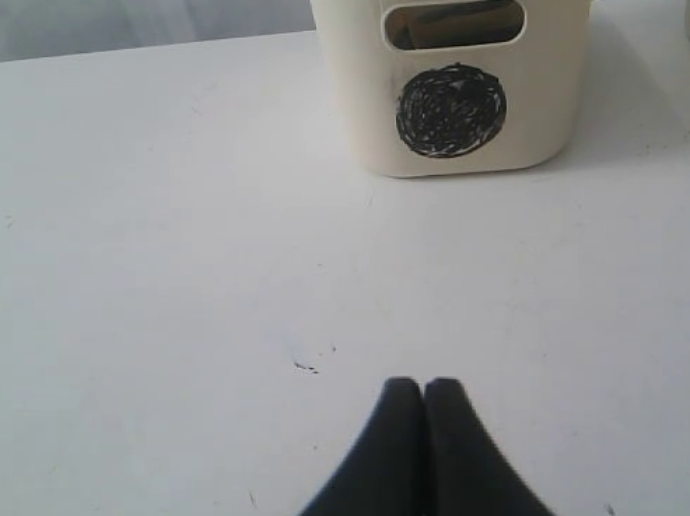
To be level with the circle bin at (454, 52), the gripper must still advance 0.26 metres.
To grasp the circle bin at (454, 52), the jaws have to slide right.
